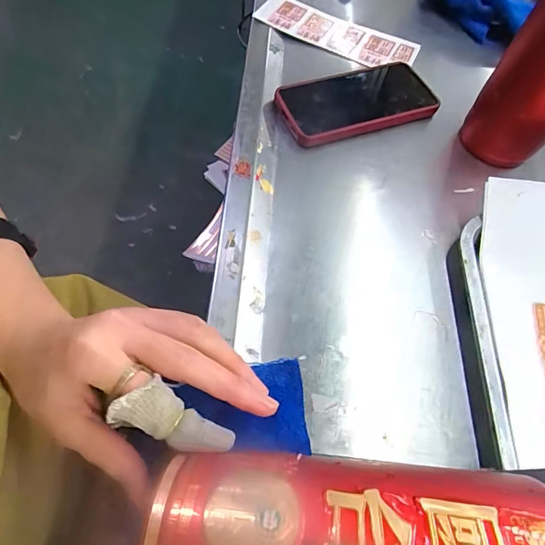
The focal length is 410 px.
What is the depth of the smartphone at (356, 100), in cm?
43.9
